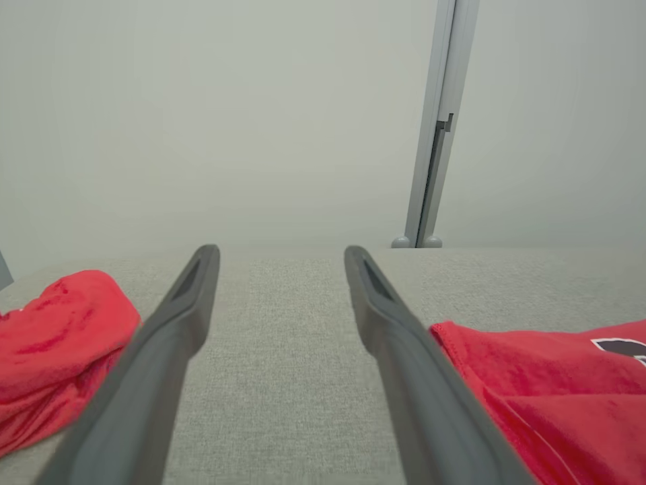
Let me know the depth of the table seen at [278, 324].

295 millimeters

Depth estimate for point [625, 378], please.

204 millimeters

How far is point [622, 174] away from the table seen at [278, 324]?

810 millimeters

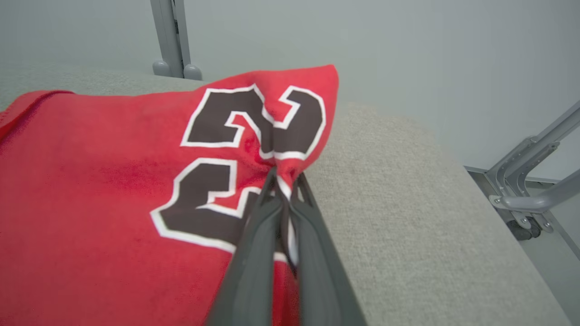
Let me know the depth of point [519, 39].

425 millimeters

Depth estimate for point [451, 185], please.

208 millimeters

How far is point [451, 185] away from point [388, 212]?

92 millimeters

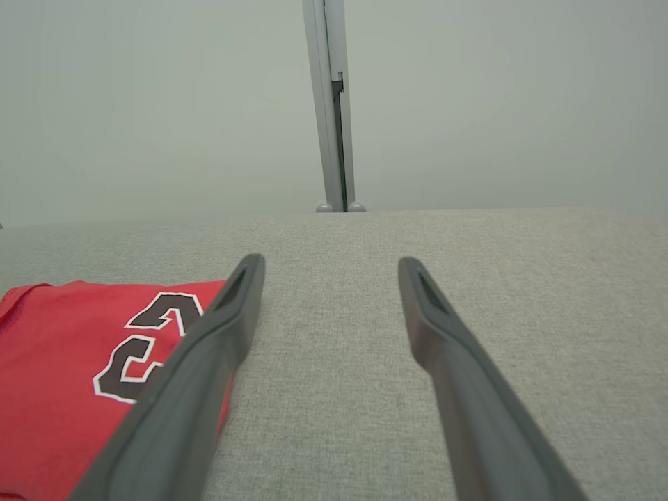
Let me know the depth of point [171, 483].

52 millimeters

Depth estimate for point [607, 345], please.

223 millimeters

How far is point [463, 383] away from the garment seen at [32, 376]?

263 millimeters

